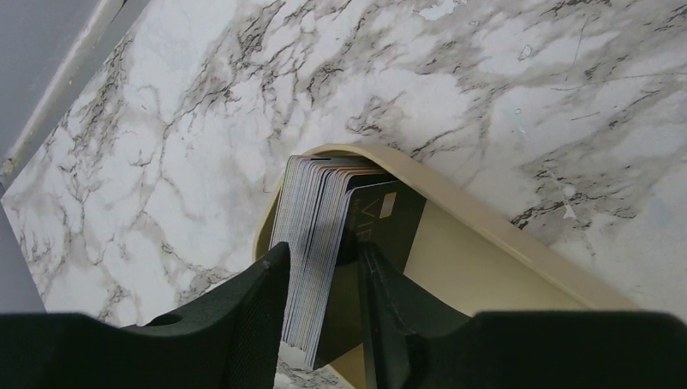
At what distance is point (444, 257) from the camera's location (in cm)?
18.3

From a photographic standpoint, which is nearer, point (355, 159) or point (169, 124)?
point (355, 159)

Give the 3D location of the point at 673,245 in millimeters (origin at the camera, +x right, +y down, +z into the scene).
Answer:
(129, 20, 143)

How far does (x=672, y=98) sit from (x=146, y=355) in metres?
0.182

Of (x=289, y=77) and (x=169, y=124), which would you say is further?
(x=169, y=124)

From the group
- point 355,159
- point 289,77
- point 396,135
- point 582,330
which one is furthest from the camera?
point 289,77

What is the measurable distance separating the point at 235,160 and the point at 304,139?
0.057 metres

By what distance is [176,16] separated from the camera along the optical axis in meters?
0.250

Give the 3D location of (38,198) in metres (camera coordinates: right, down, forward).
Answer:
(-0.321, 0.004, 0.385)

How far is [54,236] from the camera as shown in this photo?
38.0 centimetres

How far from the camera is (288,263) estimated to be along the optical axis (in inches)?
5.69

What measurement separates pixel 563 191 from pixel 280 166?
0.494 feet

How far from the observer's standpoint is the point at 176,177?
275 mm

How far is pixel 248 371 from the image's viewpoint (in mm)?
84

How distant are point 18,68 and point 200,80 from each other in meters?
0.205

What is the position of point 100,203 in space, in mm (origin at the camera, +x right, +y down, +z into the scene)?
(-218, 8, 329)

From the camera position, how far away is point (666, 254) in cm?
14.5

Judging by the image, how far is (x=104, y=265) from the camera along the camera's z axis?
0.342 m

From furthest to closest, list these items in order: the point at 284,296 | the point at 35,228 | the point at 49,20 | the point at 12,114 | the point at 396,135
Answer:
the point at 35,228, the point at 12,114, the point at 49,20, the point at 396,135, the point at 284,296

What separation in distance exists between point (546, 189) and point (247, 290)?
0.135m

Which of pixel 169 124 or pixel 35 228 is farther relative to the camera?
pixel 35 228

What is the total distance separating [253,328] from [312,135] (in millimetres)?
142

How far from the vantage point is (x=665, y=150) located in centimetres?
14.1
